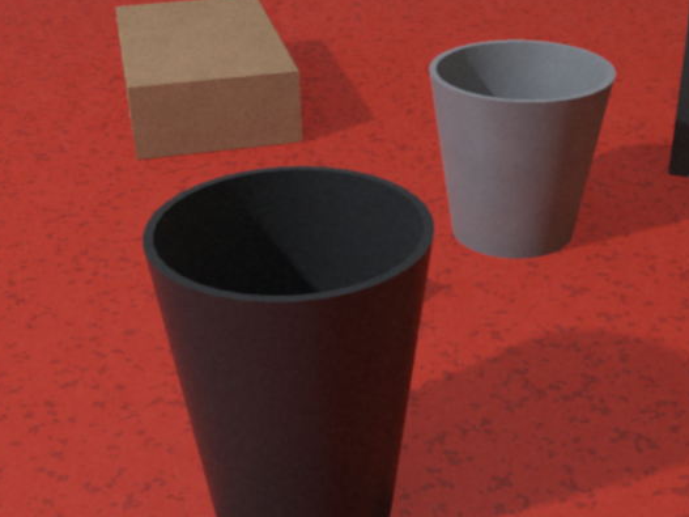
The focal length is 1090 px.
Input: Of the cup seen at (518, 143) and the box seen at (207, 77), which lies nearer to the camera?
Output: The cup
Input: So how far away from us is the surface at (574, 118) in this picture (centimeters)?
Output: 47.6 cm
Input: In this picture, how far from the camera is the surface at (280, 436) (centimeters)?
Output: 31.2 cm
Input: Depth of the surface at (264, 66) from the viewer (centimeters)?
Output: 63.1 cm
